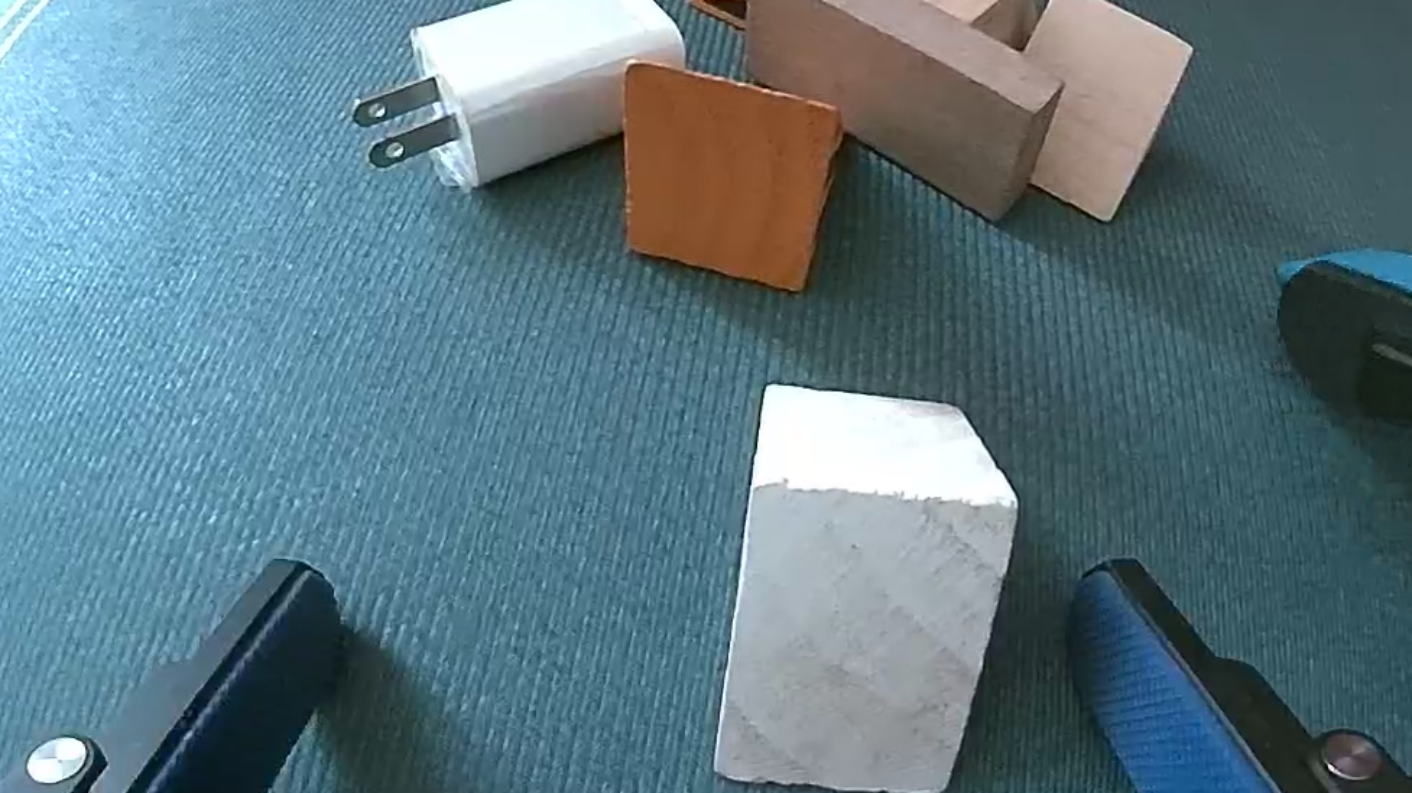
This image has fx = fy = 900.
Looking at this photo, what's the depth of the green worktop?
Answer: Approximately 0.145 meters
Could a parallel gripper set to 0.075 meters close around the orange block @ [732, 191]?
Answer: Yep
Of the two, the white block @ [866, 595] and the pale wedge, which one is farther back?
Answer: The pale wedge
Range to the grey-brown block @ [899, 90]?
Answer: Approximately 0.149 meters
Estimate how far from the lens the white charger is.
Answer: Approximately 0.145 meters
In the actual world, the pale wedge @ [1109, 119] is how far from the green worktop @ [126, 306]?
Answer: Approximately 0.189 meters
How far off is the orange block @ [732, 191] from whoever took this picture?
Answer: Approximately 0.133 meters
